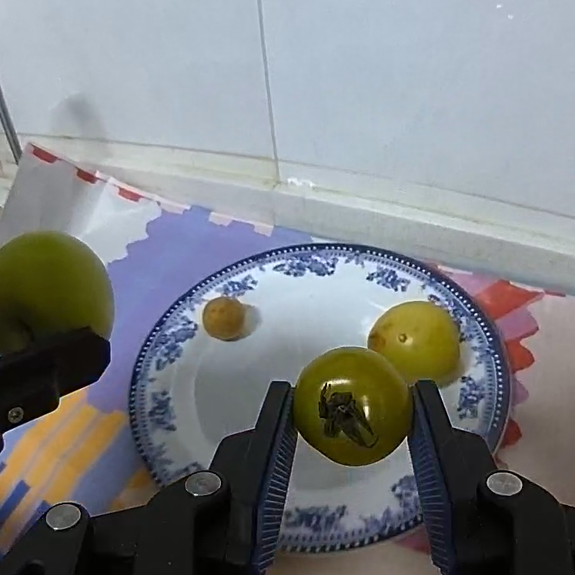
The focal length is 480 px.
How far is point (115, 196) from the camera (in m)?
0.404
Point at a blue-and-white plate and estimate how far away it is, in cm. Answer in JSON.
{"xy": [312, 297], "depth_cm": 31.9}
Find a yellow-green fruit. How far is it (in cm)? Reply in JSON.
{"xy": [43, 283], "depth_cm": 12.1}
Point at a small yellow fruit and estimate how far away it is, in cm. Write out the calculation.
Pixel: (415, 335)
Opposite edges: (387, 310), (458, 374)
Apparent span = √((458 - 387)² + (374 - 310)²) = 96 px
Physical span ≈ 5.1 cm
Distance = focal length · physical span / apparent span = 480 · 5.1 / 96 = 25.5 cm
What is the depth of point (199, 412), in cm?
25.0
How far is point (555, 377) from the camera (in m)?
0.263
